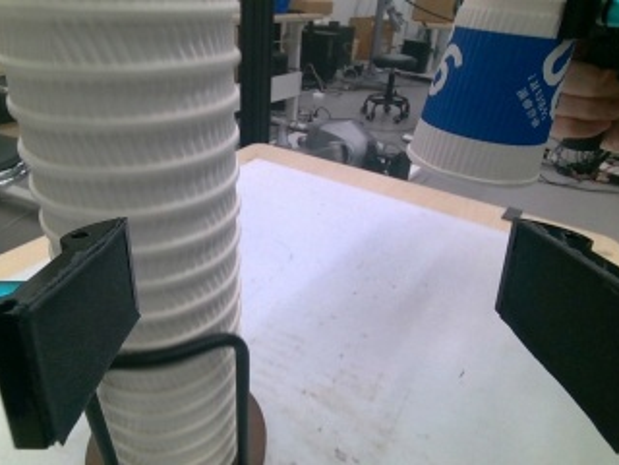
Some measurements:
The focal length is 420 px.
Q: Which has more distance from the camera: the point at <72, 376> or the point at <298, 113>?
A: the point at <298, 113>
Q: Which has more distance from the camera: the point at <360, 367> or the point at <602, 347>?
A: the point at <360, 367>
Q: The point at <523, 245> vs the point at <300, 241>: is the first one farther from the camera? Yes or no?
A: no
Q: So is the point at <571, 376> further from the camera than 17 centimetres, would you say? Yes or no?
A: no
